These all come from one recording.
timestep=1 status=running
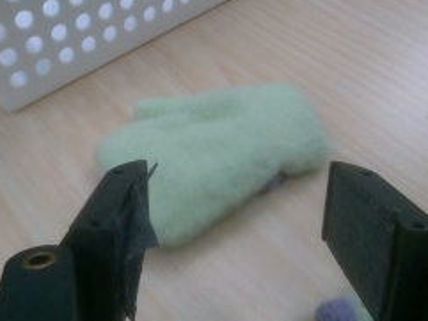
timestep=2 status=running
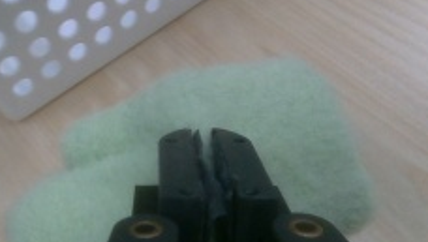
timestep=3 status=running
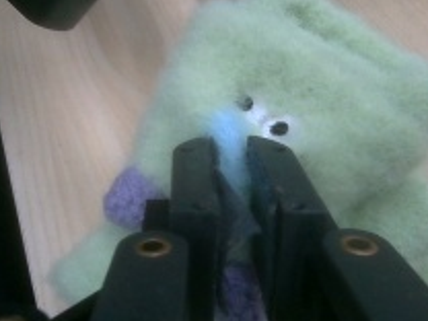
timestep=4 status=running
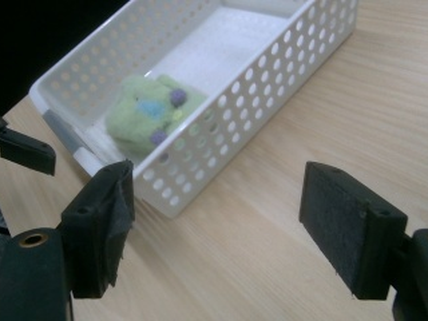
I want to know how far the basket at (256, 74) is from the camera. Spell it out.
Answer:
twenty-two centimetres
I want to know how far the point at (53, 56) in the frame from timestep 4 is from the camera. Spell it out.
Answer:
one hundred two centimetres
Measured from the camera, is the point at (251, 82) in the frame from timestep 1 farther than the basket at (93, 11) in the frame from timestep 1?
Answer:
yes
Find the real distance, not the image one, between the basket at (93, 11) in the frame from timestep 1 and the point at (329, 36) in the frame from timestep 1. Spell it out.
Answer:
sixteen centimetres
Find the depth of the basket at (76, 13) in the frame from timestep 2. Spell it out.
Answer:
seventeen centimetres
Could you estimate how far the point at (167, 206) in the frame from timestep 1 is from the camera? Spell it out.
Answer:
seventeen centimetres
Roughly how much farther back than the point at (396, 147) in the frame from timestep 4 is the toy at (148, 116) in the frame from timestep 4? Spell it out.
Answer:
four centimetres
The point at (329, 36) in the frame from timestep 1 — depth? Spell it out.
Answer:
twenty-seven centimetres
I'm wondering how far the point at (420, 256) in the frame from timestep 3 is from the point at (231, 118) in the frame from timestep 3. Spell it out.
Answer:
six centimetres
